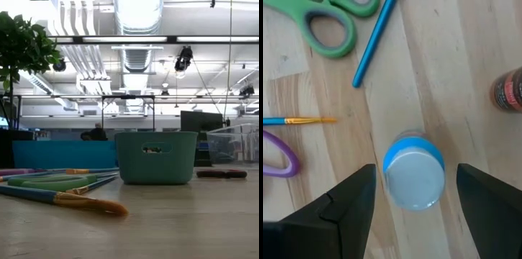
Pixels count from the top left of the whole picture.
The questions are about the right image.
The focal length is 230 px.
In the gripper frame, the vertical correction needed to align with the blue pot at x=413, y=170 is 0.4cm up.
